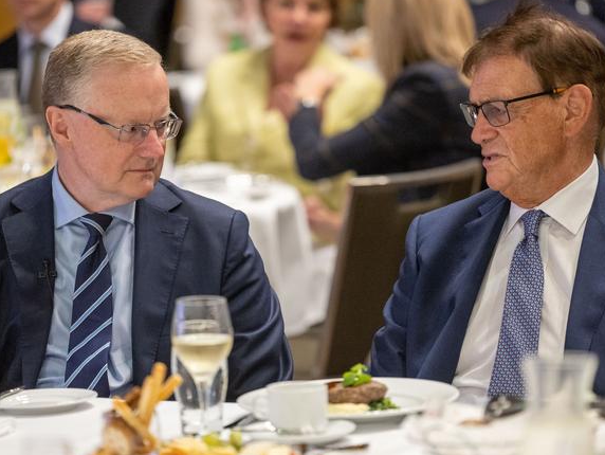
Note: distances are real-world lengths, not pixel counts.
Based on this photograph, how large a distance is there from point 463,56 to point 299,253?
4082 millimetres

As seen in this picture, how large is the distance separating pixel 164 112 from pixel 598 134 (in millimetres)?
872

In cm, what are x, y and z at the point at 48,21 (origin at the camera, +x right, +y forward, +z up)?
(-117, 980, 94)

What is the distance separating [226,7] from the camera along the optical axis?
15344 millimetres

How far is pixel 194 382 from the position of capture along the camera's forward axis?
3.28 meters

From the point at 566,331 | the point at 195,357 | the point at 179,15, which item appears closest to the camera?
the point at 195,357

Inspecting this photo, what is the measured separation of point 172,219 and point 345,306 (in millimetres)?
2567

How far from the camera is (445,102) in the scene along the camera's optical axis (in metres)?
7.55

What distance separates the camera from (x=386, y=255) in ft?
22.1

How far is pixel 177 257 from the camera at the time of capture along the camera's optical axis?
4.36 metres

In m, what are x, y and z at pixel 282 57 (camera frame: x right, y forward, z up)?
(-0.09, 9.71, 0.77)

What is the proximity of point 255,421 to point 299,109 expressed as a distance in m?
5.14

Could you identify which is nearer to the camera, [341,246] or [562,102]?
[562,102]

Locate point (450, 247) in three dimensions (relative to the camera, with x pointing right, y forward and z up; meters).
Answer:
(0.30, 4.37, -0.04)

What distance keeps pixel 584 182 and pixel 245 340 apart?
2.44 ft

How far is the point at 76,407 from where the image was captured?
11.9 feet

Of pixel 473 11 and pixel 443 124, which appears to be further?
pixel 473 11

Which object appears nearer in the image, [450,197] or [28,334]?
[28,334]

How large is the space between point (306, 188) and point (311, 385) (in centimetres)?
633

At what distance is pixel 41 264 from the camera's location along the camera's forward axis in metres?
4.33

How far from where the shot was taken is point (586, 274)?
13.2 ft

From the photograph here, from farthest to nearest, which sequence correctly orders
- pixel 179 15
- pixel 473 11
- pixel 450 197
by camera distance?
pixel 179 15 > pixel 473 11 > pixel 450 197

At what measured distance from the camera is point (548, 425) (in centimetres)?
237
